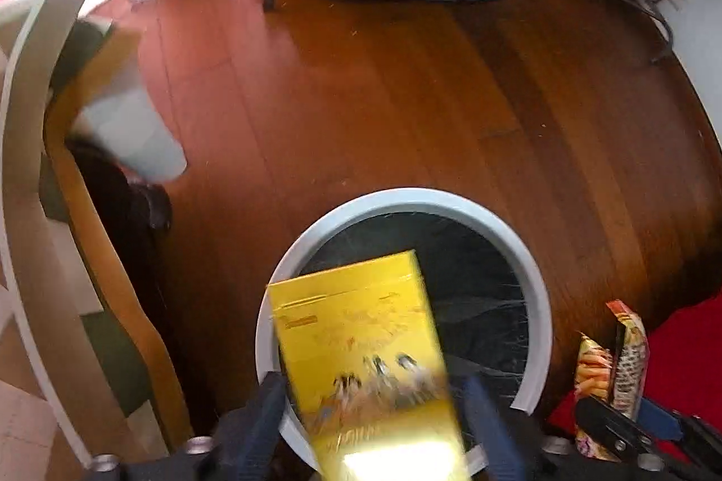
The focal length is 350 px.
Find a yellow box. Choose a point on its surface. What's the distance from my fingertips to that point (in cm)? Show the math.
Where the fingertips would meet: at (373, 376), depth: about 13.1 cm
Yellow box: at (357, 337), depth: about 10.6 cm
Ahead = object depth - fingertip depth = 10.6 - 13.1 = -2.5 cm
Right of the fingertips: about -0.5 cm
Down from the fingertips: about -1.9 cm
Straight-line distance = sqrt(ahead^2 + right^2 + down^2) = sqrt((-2.5)^2 + (-0.5)^2 + (-1.9)^2) = 3.2 cm
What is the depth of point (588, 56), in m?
0.682
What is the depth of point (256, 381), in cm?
49.1
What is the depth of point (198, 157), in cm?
48.3
